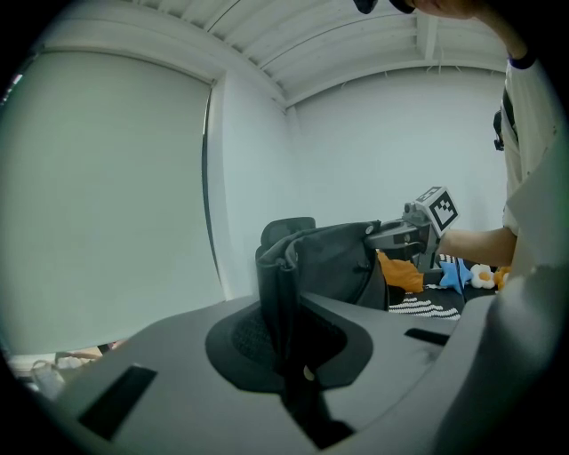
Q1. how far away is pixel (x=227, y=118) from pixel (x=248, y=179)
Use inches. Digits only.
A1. 22.1

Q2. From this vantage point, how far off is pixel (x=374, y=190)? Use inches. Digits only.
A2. 54.7

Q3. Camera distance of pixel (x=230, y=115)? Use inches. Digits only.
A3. 35.6

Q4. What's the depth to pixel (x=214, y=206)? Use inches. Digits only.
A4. 36.2

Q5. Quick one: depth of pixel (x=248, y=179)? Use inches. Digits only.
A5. 41.1

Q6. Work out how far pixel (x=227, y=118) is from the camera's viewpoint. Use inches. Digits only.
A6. 34.4

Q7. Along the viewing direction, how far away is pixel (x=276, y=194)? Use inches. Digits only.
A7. 53.5

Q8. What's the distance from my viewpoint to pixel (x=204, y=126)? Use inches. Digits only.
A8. 36.6

